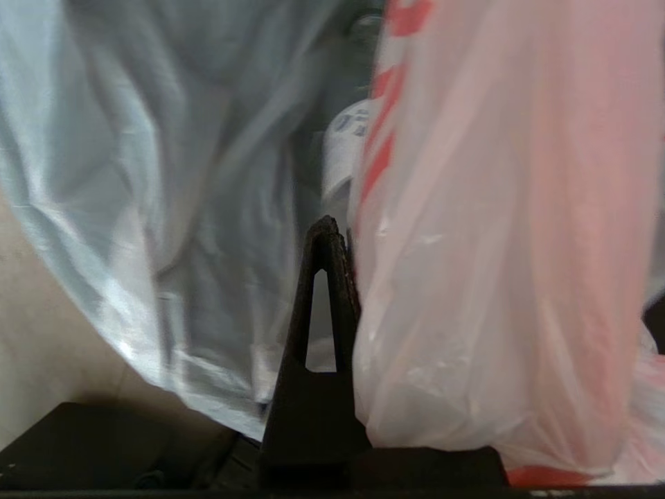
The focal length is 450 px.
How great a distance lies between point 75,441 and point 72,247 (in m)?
0.424

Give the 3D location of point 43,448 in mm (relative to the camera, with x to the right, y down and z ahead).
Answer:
(-308, 211, 450)

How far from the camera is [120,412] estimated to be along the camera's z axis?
1.806ft

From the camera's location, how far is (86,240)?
5.87 inches

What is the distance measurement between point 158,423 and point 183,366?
0.472 metres

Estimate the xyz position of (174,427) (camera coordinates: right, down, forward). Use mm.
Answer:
(-197, 221, 539)

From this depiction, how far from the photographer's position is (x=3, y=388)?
0.635 m

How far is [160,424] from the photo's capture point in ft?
1.777

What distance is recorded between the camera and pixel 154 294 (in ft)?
0.508

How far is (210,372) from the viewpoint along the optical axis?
0.465 ft

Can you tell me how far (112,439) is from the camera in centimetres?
47.6

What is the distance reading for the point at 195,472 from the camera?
0.431m

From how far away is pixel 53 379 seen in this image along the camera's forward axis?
598mm

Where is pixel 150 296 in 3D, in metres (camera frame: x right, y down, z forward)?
(-0.065, 0.017, 0.154)
